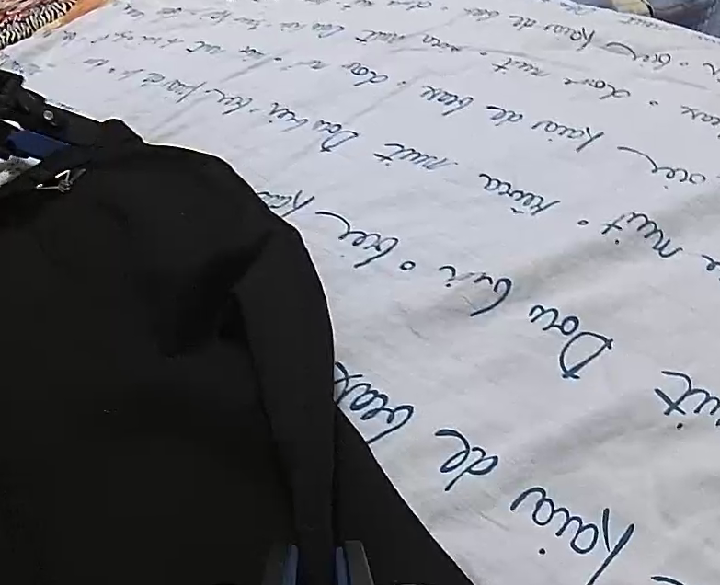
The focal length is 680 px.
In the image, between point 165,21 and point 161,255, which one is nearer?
point 161,255

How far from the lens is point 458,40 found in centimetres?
45.3

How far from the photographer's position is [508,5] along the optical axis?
1.643ft

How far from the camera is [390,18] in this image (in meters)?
0.512

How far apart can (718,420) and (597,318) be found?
0.059 m

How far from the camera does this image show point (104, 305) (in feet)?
0.822

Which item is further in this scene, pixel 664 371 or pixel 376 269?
pixel 376 269

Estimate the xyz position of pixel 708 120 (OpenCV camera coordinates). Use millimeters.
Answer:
(188, -100, 330)

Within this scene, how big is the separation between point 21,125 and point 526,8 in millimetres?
370

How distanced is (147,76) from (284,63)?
12.4cm

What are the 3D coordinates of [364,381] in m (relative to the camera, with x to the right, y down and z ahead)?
(0.002, 0.030, 0.229)

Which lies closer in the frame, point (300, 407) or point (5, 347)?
point (300, 407)

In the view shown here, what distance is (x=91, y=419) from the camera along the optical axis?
20.7 cm

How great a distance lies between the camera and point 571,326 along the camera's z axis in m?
0.233

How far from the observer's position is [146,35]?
24.13 inches

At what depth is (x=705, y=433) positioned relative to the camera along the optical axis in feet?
0.623

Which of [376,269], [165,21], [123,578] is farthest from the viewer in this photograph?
[165,21]

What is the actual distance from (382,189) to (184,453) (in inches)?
6.76

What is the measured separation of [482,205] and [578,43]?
20.7cm

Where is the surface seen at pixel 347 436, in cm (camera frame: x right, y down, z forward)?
(-0.4, 4.1, 19.2)

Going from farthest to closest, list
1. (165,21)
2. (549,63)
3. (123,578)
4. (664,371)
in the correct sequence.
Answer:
1. (165,21)
2. (549,63)
3. (664,371)
4. (123,578)

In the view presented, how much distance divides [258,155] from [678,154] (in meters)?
0.220

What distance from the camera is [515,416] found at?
0.684ft
